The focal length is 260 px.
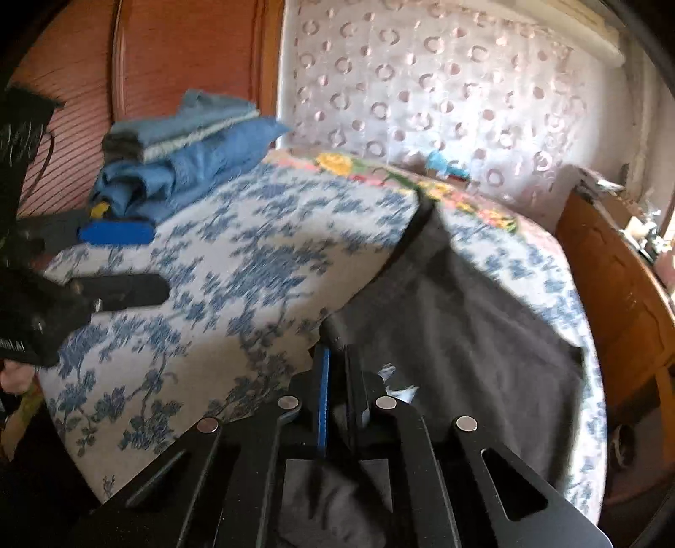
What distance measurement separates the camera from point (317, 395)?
83 mm

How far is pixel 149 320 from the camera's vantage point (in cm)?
18.0

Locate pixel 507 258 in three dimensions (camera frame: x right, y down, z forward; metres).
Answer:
(0.226, -0.043, 0.289)

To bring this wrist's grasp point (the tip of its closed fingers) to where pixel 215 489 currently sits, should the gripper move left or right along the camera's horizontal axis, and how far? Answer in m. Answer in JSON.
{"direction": "left", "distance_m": 0.033}

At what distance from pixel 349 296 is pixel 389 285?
3.5 centimetres

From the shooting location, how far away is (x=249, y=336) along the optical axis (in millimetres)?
186

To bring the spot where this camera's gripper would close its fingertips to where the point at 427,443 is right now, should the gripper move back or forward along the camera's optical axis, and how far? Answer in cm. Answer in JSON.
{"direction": "back", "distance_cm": 7.1}

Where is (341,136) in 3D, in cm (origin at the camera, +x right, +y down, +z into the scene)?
(5.0, -121.0, 180.7)

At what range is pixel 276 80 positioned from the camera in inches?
63.52

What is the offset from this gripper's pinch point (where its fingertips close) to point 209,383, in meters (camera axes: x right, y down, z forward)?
(-0.085, 0.025, 0.025)

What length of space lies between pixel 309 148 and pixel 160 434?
224.0 centimetres

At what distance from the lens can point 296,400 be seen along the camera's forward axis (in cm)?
7.8

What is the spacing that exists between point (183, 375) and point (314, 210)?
24.4 cm

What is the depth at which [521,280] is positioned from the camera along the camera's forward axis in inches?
10.29

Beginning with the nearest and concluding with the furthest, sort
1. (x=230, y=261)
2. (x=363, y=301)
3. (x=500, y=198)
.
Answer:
(x=363, y=301)
(x=230, y=261)
(x=500, y=198)

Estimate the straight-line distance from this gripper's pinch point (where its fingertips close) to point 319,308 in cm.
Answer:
8.6

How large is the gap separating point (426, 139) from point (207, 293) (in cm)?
194.0

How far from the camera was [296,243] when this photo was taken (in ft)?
0.88

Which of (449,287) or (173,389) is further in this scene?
(449,287)

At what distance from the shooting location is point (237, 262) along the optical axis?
0.793ft

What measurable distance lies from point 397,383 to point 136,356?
19.0 cm

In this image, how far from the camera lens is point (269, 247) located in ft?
0.86

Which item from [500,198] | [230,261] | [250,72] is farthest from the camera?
[500,198]

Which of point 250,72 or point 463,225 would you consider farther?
point 250,72

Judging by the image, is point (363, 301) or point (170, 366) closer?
point (170, 366)

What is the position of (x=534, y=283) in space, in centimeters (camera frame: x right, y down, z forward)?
(25.1, -1.1, 26.1)

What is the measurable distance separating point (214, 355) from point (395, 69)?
202.8 centimetres
